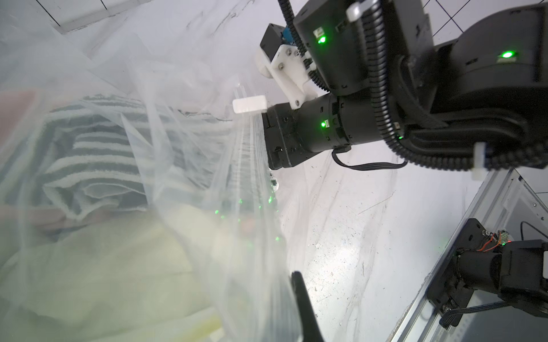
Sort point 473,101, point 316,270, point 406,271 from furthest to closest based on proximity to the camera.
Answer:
point 406,271
point 316,270
point 473,101

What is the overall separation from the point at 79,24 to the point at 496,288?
2.515 feet

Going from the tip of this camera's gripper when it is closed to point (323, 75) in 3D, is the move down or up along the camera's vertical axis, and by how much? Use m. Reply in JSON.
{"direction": "up", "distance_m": 0.118}

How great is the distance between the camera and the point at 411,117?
12.2 cm

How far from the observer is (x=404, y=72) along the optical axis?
0.113 meters

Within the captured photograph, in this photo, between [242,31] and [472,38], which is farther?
[242,31]

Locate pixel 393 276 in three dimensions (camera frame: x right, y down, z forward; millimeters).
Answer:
(199, 175, 342)

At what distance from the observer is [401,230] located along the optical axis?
36.5 centimetres

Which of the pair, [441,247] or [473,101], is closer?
[473,101]

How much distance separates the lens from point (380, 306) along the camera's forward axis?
324 millimetres

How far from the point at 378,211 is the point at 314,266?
0.157 metres

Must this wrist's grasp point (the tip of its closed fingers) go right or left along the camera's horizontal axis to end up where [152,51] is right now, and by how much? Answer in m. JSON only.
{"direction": "left", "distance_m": 0.217}

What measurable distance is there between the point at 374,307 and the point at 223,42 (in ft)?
1.695

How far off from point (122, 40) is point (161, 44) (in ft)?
0.192

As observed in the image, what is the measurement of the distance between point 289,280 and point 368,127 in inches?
5.04

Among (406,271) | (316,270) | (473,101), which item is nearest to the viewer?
(473,101)

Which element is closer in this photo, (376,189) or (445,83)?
(445,83)

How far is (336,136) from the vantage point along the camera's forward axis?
0.182m

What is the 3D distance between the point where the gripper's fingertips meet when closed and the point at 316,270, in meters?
0.246

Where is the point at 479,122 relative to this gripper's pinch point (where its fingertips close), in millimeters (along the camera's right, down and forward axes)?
(106, -75, 7)

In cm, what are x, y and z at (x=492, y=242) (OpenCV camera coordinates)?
(43.4, 13.9, 39.5)

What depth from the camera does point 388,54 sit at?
0.375 feet

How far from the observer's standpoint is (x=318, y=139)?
195mm

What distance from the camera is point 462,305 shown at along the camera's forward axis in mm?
350

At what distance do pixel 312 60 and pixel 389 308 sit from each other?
38.4cm

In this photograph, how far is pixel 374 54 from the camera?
0.114m

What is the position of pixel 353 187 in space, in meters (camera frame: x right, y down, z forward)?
(0.135, 0.029, 0.360)
